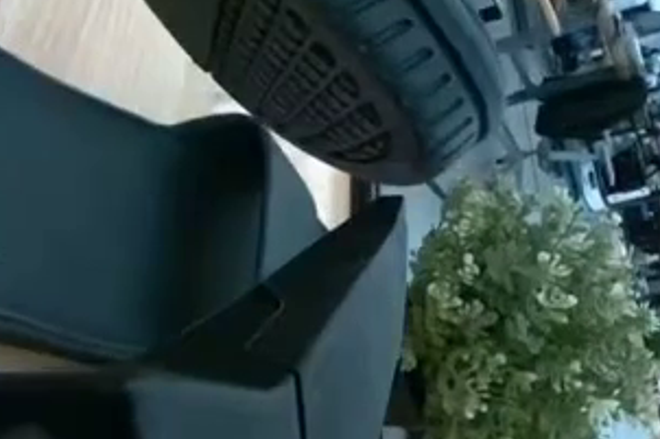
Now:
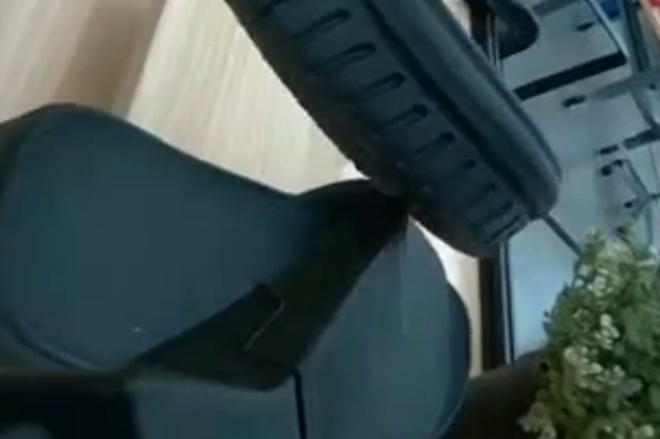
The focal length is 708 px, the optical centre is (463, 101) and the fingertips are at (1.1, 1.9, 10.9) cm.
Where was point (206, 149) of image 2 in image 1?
[71, 75]
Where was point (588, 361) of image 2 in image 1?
[450, 295]
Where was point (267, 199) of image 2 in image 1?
[138, 129]
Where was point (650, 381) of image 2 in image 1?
[505, 314]
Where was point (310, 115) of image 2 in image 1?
[199, 45]
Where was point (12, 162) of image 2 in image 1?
out of view
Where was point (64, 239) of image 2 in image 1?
out of view
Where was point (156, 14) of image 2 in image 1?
out of view
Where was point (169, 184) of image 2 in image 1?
[36, 109]
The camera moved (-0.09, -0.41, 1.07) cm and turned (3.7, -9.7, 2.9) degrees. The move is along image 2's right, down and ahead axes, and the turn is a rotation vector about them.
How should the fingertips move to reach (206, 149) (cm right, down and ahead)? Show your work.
Match in image 1: (71, 75)
Lens distortion: small
Corrected for the turn = (71, 75) rotated by (-3.7, 9.7, -2.9) degrees = (216, 137)
Shift in y = 137 - 149 = -12 px
Pixels from centre = 137 - 101 = 36 px
Depth = (focal length × move down - pixels from centre × move ahead) / shift = (708 × (-0.41) - 36 × 1.07) / (-12) = (-290.28 - 38.52) / (-12) = -328.8 / (-12) = 27.4 cm
Right of the camera = (x - centre x) × depth / focal length = (206 - 463) × 27.4 / 708 = -9.9 cm
Down from the camera = (y - centre y) × depth / focal length = (149 - 101) × 27.4 / 708 = 1.9 cm
From the fingertips = (right, down, depth) - fingertips = (-9.9, 1.9, 27.4) - (1.1, 1.9, 10.9) = (-11.0, 0.0, 16.5) cm
Between the fingers? no
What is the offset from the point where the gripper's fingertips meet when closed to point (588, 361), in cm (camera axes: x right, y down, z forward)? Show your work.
Match in image 1: (450, 295)
Lens distortion: small
Corrected for the turn = (450, 295) rotated by (-3.7, 9.7, -2.9) degrees = (583, 345)
Shift in y = 345 - 361 = -16 px
Pixels from centre = 345 - 101 = 244 px
Depth = (focal length × move down - pixels from centre × move ahead) / shift = (708 × (-0.41) - 244 × 1.07) / (-16) = (-290.28 - 261.08) / (-16) = -551.36 / (-16) = 34.5 cm
Right of the camera = (x - centre x) × depth / focal length = (588 - 463) × 34.5 / 708 = 6.1 cm
Down from the camera = (y - centre y) × depth / focal length = (361 - 101) × 34.5 / 708 = 12.7 cm
From the fingertips = (right, down, depth) - fingertips = (6.1, 12.7, 34.5) - (1.1, 1.9, 10.9) = (5.0, 10.8, 23.6) cm
Between the fingers? no
